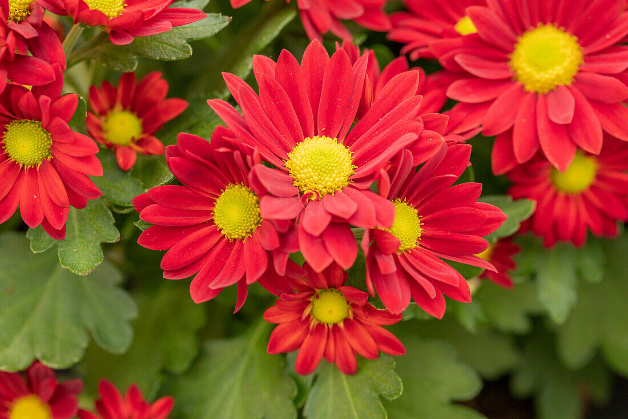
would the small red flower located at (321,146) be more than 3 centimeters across Yes.
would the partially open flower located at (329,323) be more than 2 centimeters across Yes.
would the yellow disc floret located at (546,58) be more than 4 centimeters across No.
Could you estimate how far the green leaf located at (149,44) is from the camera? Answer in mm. About 172 millimeters.
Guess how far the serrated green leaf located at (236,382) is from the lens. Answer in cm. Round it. That's 20 centimeters.
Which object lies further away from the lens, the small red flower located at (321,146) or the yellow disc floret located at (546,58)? It would be the yellow disc floret.
